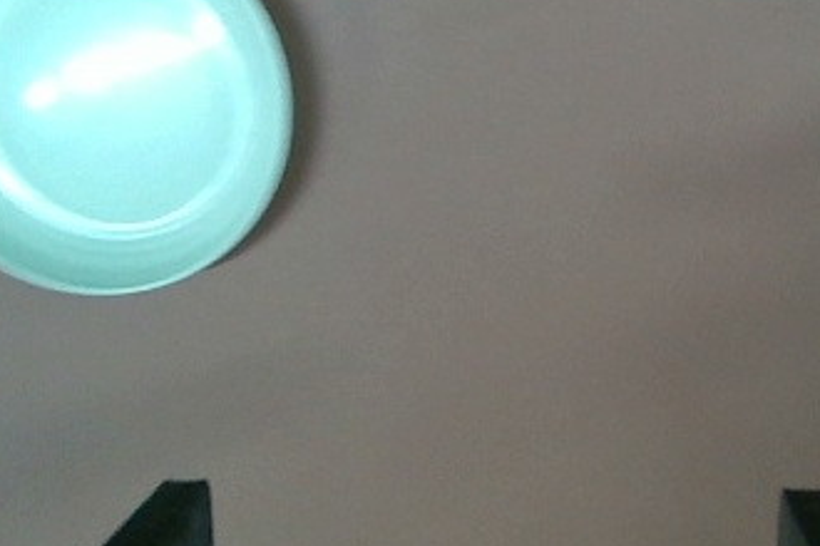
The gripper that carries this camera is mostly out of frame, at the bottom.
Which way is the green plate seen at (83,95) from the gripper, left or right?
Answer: Left
